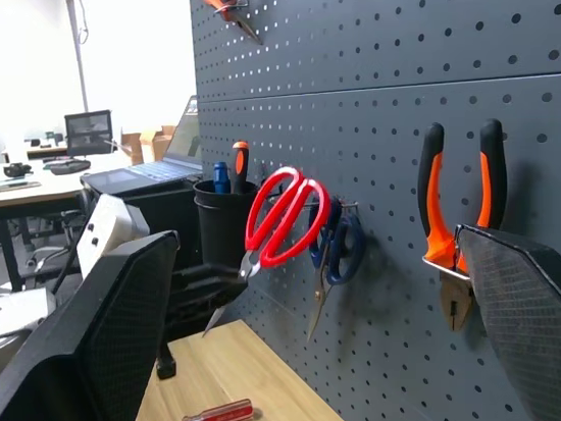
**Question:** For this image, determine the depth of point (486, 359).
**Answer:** Roughly 297 mm.

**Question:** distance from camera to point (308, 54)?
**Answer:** Roughly 427 mm.

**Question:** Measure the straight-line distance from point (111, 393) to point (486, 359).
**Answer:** Roughly 303 mm.

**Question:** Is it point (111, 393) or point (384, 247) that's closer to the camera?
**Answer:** Point (111, 393).

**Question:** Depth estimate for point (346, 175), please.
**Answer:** Roughly 400 mm.

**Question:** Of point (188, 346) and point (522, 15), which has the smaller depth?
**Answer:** Point (522, 15).

